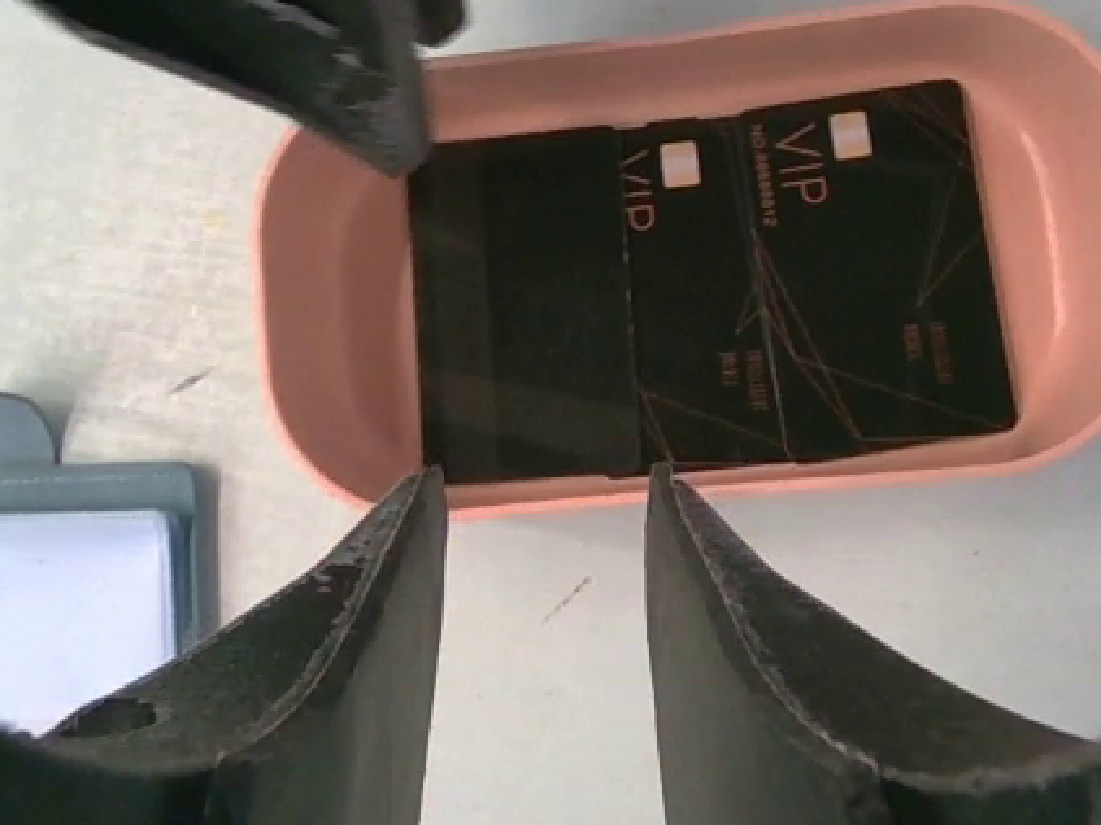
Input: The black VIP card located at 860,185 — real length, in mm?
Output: around 84 millimetres
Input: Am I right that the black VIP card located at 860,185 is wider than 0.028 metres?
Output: yes
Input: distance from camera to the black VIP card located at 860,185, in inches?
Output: around 10.6 inches
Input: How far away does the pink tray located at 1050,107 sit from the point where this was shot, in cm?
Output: around 25.4 centimetres
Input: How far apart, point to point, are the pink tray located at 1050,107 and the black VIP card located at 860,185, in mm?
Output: around 45 millimetres
